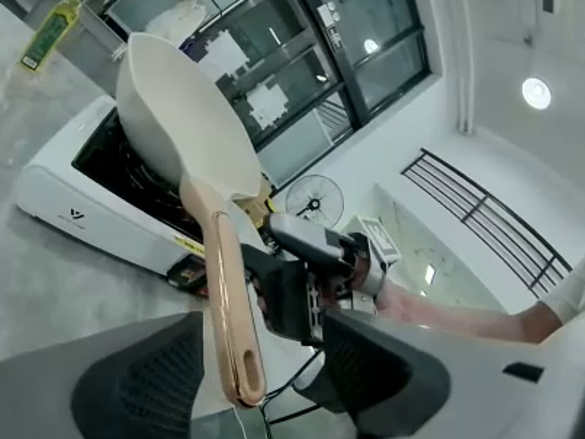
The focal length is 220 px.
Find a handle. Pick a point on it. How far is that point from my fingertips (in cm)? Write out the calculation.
Where the fingertips would meet: at (282, 310), depth ≈ 11.0 cm
Handle: at (228, 307), depth ≈ 13.2 cm
Forward = object depth - fingertip depth = 13.2 - 11.0 = 2.2 cm
Right of the fingertips ≈ -3.3 cm
Down from the fingertips ≈ 0.9 cm
Straight-line distance = √(forward² + right² + down²) = √(2.2² + (-3.3)² + 0.9²) = 4.1 cm
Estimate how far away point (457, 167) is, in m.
3.225
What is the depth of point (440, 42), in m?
2.527
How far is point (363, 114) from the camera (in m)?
3.314
